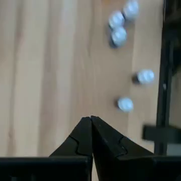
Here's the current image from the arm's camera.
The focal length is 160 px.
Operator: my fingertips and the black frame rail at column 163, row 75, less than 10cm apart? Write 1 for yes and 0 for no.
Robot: 0
